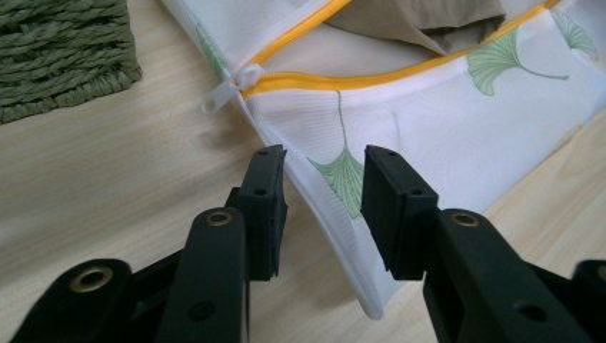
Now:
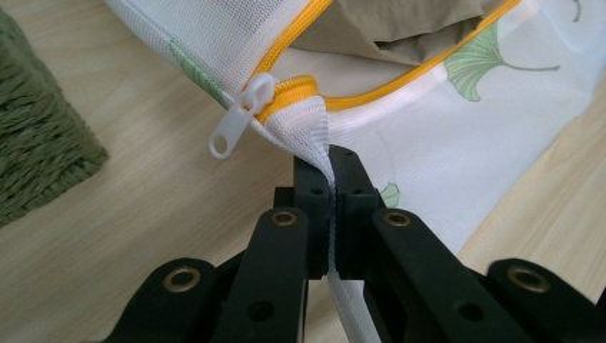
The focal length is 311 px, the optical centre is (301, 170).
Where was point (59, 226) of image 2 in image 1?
[81, 128]
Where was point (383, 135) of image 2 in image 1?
[402, 112]
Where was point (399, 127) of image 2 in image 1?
[418, 109]
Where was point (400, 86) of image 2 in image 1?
[421, 74]
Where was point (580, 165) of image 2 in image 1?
[592, 181]
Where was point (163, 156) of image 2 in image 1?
[192, 89]
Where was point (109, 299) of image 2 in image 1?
[114, 205]
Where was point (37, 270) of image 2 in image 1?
[51, 163]
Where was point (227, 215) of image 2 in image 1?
[245, 152]
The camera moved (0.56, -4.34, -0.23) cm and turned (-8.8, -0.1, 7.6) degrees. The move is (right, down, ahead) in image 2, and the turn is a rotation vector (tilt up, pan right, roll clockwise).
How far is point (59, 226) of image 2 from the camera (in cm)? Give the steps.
Same point in image 1: (81, 128)
Lens distortion: small
Without the rotation = (81, 128) rotated by (8.8, 0.1, -7.6) degrees = (69, 109)
Parallax in y = 109 - 226 = -117 px
Pixels from centre = 109 - 170 = -61 px
Depth = (focal length · move down - pixels from centre · move ahead) / parallax = (311 · (-4.34) - (-61) · (-0.23)) / (-117) = (-1349.74 - 14.03) / (-117) = -1363.77 / (-117) = 11.7 cm
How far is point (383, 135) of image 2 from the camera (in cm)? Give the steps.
Same point in image 1: (402, 112)
Lens distortion: small
Without the rotation = (402, 112) rotated by (8.8, 0.1, -7.6) degrees = (395, 47)
Parallax in y = 47 - 135 = -88 px
Pixels from centre = 47 - 170 = -123 px
Depth = (focal length · move down - pixels from centre · move ahead) / parallax = (311 · (-4.34) - (-123) · (-0.23)) / (-88) = (-1349.74 - 28.29) / (-88) = -1378.03 / (-88) = 15.7 cm
